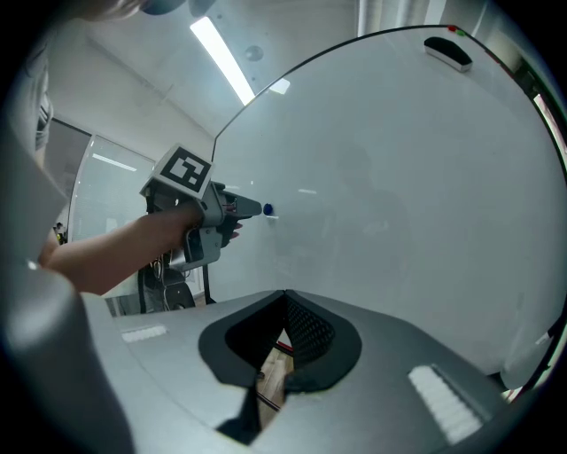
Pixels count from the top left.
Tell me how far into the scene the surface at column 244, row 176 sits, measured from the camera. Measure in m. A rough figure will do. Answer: 0.42m
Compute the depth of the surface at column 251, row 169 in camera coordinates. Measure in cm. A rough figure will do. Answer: 40cm
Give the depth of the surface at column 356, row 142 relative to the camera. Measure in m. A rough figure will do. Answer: 0.21m
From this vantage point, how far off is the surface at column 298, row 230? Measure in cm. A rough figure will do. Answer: 28cm
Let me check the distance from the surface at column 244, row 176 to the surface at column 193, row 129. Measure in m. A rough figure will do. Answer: 2.78m
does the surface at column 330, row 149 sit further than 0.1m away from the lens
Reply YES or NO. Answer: YES
